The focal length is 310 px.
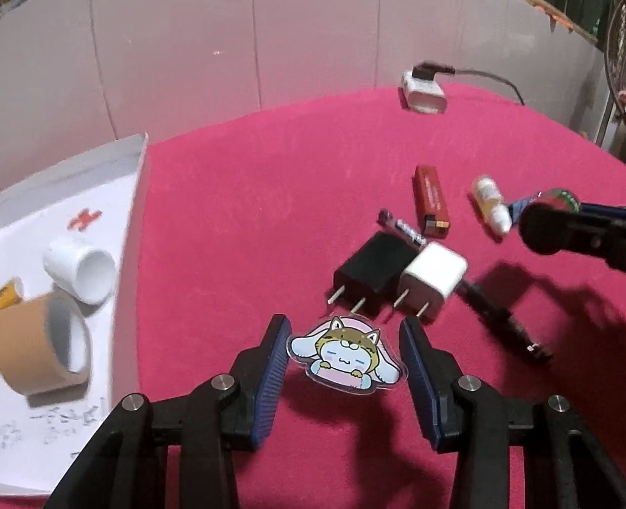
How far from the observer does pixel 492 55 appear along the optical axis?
49.9cm

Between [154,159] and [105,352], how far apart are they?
0.764ft

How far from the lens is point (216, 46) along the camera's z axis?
0.298 metres

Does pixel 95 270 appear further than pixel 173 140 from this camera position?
No

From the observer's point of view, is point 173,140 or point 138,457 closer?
point 138,457

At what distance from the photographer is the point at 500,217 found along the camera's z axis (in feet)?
0.614

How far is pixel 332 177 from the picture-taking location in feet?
0.828

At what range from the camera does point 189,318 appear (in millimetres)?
161

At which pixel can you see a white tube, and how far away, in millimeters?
[81,274], 144 millimeters

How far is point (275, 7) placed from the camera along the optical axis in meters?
0.294

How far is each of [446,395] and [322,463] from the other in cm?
7.0

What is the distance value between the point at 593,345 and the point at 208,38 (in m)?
0.458

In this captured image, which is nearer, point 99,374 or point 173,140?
point 99,374

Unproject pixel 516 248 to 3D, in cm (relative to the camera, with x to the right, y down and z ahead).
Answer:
(14.3, -0.4, 18.5)

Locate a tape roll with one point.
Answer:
(46, 345)

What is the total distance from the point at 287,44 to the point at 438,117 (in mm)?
221

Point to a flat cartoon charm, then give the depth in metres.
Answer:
(343, 355), 0.105 metres

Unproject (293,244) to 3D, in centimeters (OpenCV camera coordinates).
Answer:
(-1.3, -0.6, 19.8)

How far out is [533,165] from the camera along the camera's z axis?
10.67 inches

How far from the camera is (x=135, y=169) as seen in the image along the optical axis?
278 millimetres
